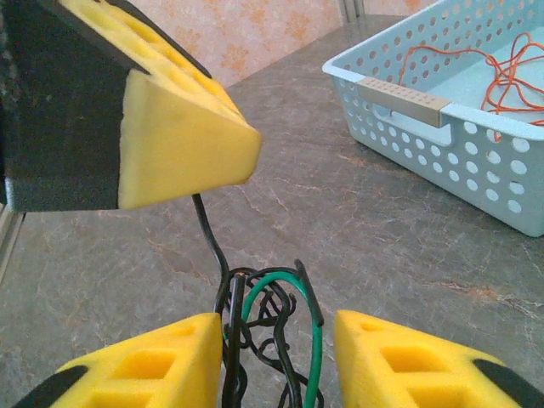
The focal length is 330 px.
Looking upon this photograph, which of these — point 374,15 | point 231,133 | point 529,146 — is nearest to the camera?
point 231,133

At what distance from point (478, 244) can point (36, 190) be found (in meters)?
0.234

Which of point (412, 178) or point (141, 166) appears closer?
point (141, 166)

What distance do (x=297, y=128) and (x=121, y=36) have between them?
33.2 cm

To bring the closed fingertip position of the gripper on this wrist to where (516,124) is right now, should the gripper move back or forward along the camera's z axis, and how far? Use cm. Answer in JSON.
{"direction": "forward", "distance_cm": 6.6}

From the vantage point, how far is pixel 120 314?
278 mm

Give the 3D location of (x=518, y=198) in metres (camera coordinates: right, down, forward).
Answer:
(0.140, -0.002, 0.189)

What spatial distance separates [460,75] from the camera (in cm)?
36.1

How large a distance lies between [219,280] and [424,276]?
151 millimetres

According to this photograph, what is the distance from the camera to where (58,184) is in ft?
0.280

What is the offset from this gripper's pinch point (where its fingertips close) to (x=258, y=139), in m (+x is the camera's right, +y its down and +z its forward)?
(-0.005, -0.053, 0.005)

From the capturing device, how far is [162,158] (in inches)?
3.41

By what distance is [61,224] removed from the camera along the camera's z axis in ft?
1.441

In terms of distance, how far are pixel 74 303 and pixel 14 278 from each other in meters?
0.131

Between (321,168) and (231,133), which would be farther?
(321,168)

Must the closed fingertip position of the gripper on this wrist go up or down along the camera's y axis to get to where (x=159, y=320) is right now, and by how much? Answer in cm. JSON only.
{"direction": "down", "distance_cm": 5.8}

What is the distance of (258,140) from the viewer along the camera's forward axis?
0.323ft

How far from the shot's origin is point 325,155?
0.345 m

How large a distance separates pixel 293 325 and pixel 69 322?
211mm

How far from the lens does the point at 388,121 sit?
0.856ft

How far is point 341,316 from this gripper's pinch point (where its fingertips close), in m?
0.019

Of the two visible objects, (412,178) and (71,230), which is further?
(71,230)

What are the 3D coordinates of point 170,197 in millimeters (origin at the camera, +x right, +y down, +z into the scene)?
(-30, -1, 94)

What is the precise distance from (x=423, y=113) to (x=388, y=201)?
8.5 centimetres

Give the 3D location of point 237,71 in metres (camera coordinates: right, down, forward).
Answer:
(-0.073, -0.249, 0.639)

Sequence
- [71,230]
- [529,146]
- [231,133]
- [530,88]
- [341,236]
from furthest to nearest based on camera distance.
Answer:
[71,230]
[530,88]
[341,236]
[529,146]
[231,133]

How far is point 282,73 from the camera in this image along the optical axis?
569mm
